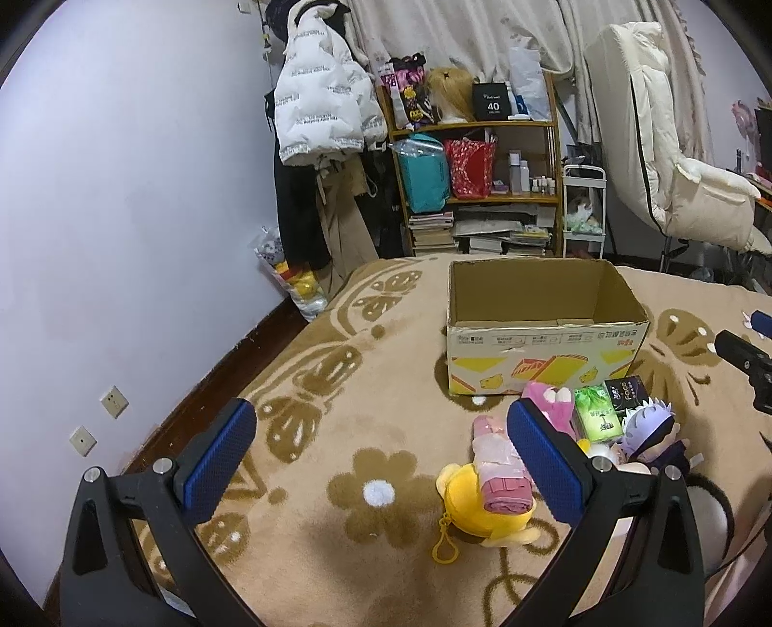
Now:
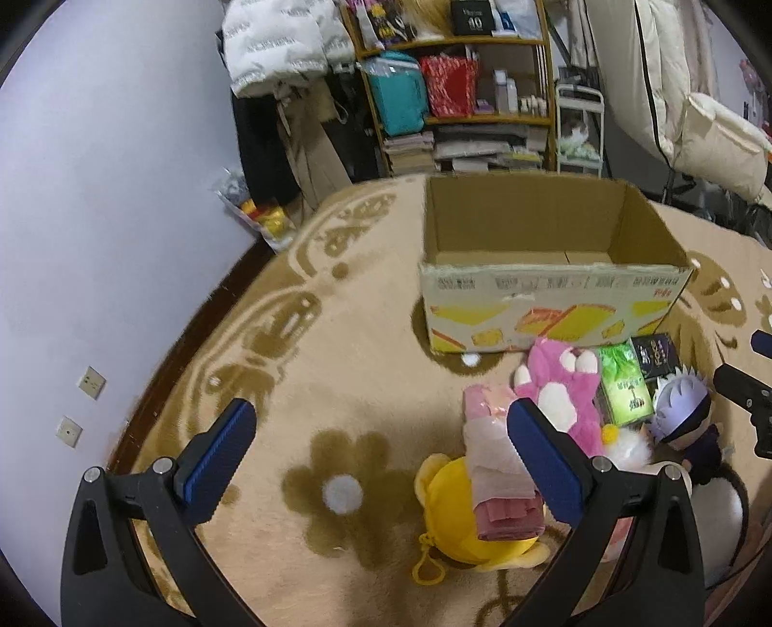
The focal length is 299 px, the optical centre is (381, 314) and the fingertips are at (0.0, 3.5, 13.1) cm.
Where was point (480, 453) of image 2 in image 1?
[484, 453]
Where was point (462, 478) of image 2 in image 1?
[471, 474]
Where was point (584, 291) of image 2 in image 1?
[560, 344]
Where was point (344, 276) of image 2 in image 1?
[381, 336]
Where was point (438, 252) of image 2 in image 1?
[456, 321]
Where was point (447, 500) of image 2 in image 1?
[460, 489]
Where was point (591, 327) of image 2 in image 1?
[570, 374]
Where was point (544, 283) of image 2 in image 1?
[530, 340]
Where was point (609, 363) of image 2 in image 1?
[583, 398]
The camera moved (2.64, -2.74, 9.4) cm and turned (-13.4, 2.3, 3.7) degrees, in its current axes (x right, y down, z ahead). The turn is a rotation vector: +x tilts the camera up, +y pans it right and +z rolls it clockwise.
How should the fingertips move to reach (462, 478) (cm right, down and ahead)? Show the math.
In image 1: (471, 474)
Lens distortion: noticeable, but triangulation still works here
Without the rotation = (471, 474) rotated by (13.4, -2.3, -3.7) degrees = (458, 387)
Parallax in y = 387 − 478 = -91 px
Pixels from centre = 387 − 314 = 73 px
Depth = (focal length × move down − pixels from centre × move ahead) / parallax = (299 × (-2.74) − 73 × 9.4) / (-91) = (-819.26 − 686.2) / (-91) = -1505.46 / (-91) = 16.5 cm
Right of the camera ≈ 5.1 cm
Down from the camera ≈ 10.4 cm
From the fingertips = (right, down, depth) − fingertips = (5.1, 10.4, 16.5) − (0.0, 3.5, 13.1) = (5.1, 6.9, 3.4) cm
Is that point where the fingertips would close? no
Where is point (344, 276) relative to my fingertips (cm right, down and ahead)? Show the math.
In image 1: (381, 336)
Lens distortion: small
Without the rotation = (381, 336) rotated by (13.4, -2.3, -3.7) degrees = (368, 266)
Parallax in x = 368 − 344 = 24 px
Pixels from centre = 368 − 381 = -13 px
Depth = (focal length × move right − pixels from centre × move ahead) / parallax = (299 × 2.64 − (-13) × 9.4) / 24 = (789.36 − (-122.2)) / 24 = 911.56 / 24 = 38.0 cm
Right of the camera = (x − centre x) × depth / focal length = (344 − 381) × 38.0 / 299 = -4.7 cm
Down from the camera = (y − centre y) × depth / focal length = (276 − 314) × 38.0 / 299 = -4.8 cm
From the fingertips = (right, down, depth) − fingertips = (-4.7, -4.8, 38.0) − (0.0, 3.5, 13.1) = (-4.7, -8.3, 24.9) cm
Is that point where the fingertips would close? no
